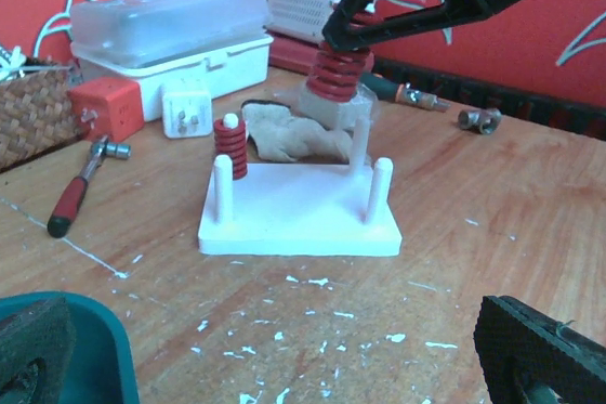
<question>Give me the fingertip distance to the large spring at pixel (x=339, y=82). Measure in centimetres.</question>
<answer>16.6</answer>
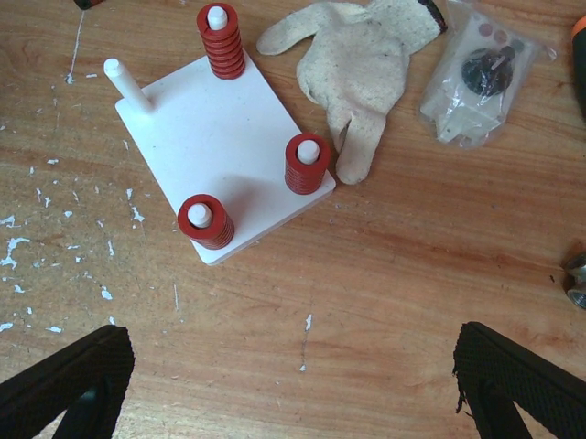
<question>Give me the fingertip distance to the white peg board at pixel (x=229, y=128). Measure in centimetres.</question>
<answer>22.8</answer>
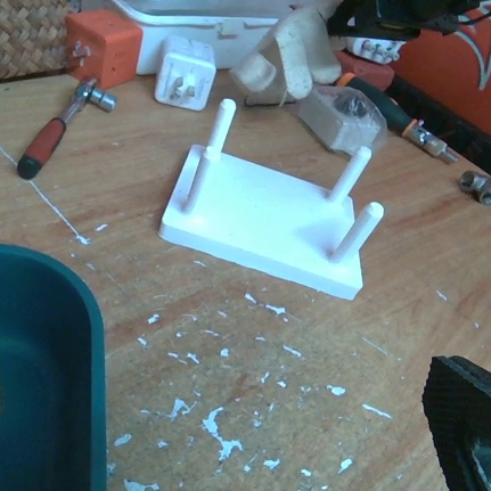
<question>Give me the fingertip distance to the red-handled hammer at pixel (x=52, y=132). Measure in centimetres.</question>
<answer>31.5</answer>
